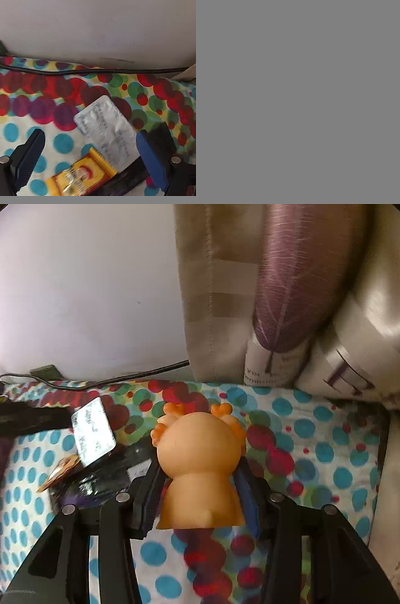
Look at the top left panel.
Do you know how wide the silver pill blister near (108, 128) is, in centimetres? Looks like 5 cm.
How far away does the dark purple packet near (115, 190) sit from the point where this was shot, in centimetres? Roughly 12 cm from the viewpoint.
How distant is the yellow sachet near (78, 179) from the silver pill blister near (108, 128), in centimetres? Approximately 6 cm.
